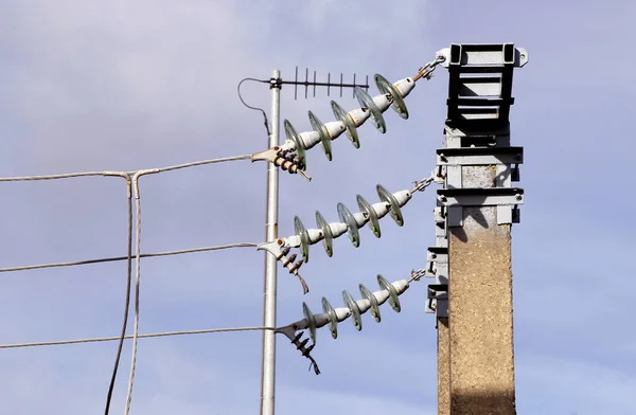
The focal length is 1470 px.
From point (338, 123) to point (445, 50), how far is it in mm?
2215

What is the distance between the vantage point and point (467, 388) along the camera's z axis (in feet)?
44.2

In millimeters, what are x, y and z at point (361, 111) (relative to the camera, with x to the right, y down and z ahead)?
(461, -1005, 15398)

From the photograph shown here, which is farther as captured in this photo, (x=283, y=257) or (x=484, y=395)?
(x=283, y=257)

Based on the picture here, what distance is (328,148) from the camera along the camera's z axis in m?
15.8

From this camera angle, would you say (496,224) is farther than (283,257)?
No

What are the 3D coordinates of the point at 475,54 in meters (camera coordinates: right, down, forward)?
(1.46, -1.42, 13.67)

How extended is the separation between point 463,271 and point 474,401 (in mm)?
1228

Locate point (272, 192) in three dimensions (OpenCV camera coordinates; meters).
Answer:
(-0.58, -0.20, 18.83)

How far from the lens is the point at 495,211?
13.9 meters

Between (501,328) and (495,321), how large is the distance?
9cm

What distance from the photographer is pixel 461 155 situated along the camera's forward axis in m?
14.1

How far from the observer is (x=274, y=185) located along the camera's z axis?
18.8 metres

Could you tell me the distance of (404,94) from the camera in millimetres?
14859

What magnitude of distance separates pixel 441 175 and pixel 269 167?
437 centimetres

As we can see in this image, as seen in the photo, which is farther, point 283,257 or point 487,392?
point 283,257

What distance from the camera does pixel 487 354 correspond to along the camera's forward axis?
44.3 ft

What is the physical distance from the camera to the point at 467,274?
1377cm

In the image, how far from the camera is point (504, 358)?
44.2 ft

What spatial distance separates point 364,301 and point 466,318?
4162 millimetres

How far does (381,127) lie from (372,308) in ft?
10.8
